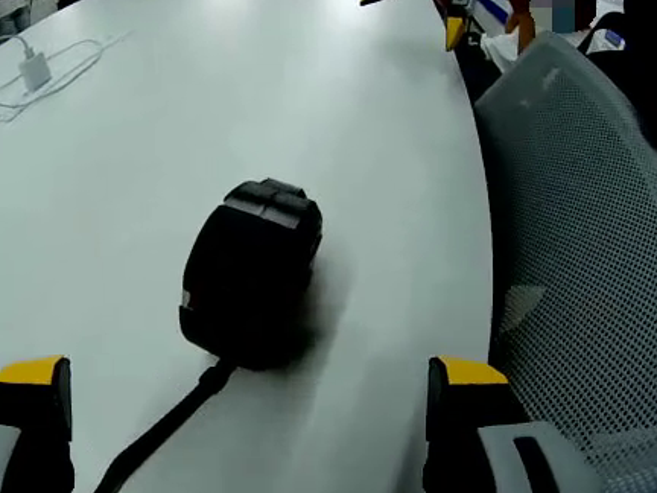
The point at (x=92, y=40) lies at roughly sixteen inches from the camera.
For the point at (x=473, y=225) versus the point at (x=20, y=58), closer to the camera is the point at (x=473, y=225).
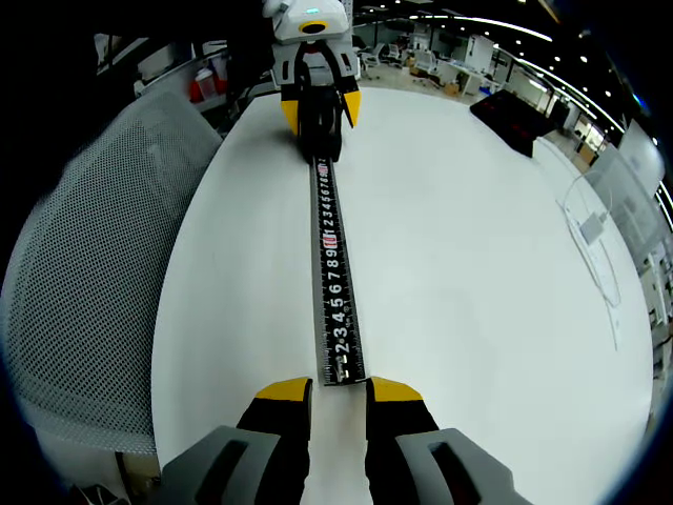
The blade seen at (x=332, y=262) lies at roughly seven inches from the camera.
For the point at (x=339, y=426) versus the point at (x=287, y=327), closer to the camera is the point at (x=339, y=426).
